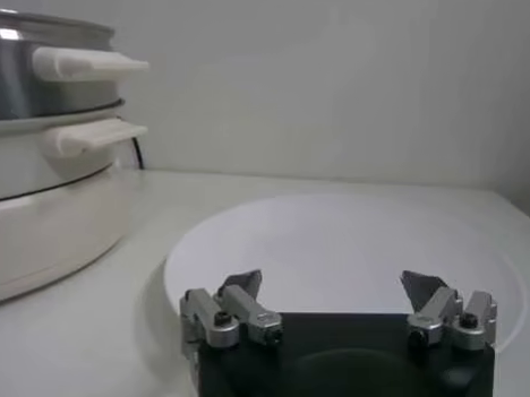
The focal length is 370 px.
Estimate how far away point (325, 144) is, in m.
0.629
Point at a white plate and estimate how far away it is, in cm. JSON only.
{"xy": [332, 246], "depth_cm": 41.4}
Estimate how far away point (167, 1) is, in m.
0.581
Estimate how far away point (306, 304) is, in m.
0.312
